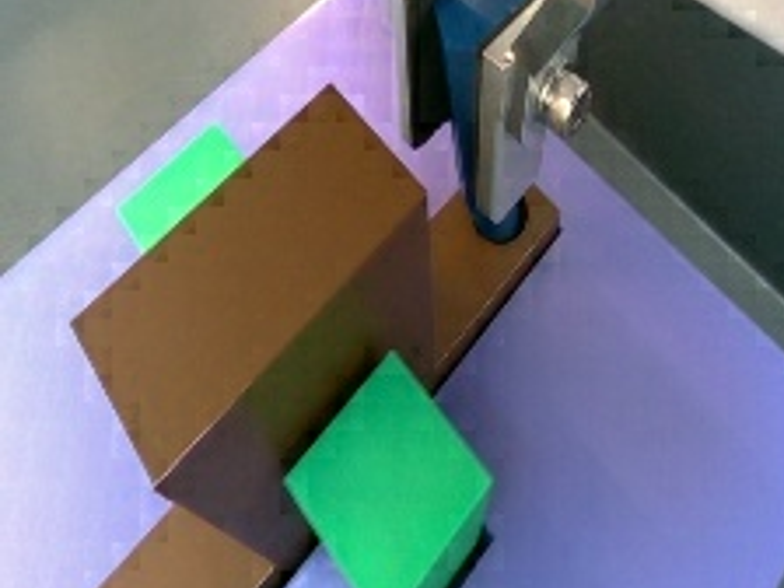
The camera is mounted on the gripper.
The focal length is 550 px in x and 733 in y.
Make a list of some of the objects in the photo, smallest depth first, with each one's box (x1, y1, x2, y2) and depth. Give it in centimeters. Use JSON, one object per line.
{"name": "brown block", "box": [74, 88, 434, 564], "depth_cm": 9.2}
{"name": "green block", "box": [119, 126, 245, 252], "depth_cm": 13.8}
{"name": "brown block", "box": [430, 189, 560, 385], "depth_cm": 17.7}

